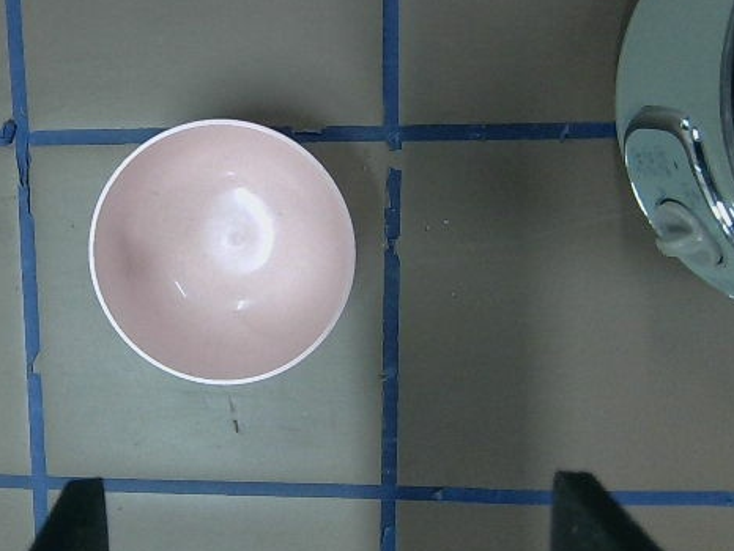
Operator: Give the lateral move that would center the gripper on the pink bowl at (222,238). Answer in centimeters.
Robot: Left by 4.1 cm
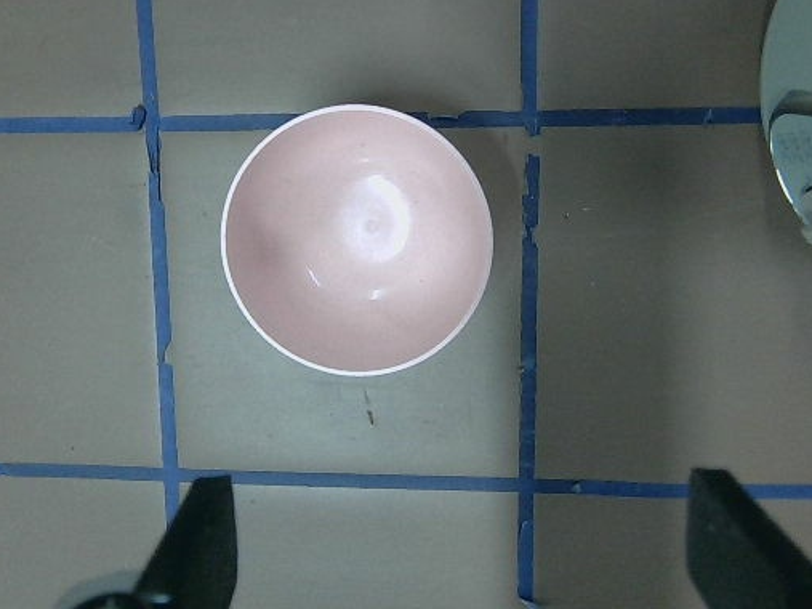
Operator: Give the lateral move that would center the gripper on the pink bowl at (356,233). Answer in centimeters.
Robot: Left by 3.9 cm
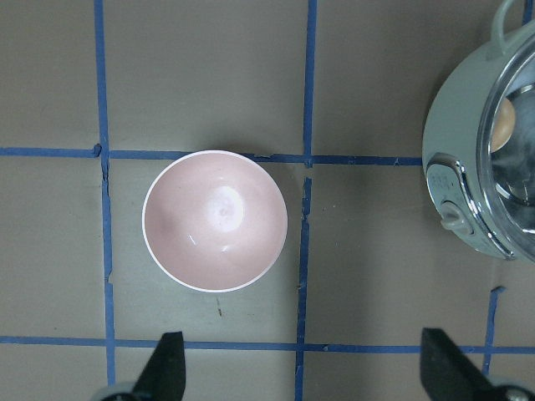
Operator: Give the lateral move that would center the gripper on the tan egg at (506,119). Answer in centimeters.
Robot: Right by 22.1 cm
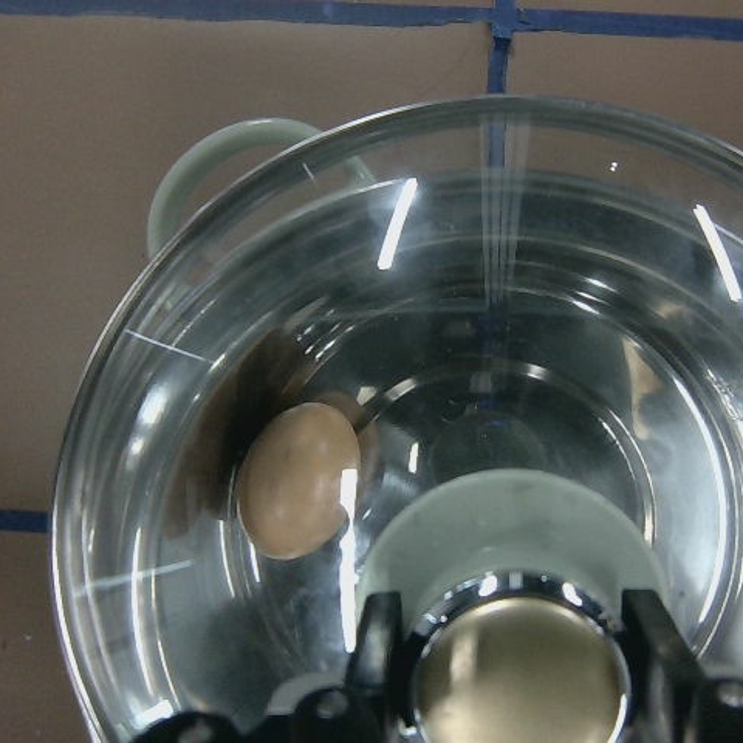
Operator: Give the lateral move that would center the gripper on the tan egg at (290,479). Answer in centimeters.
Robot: Left by 7.0 cm
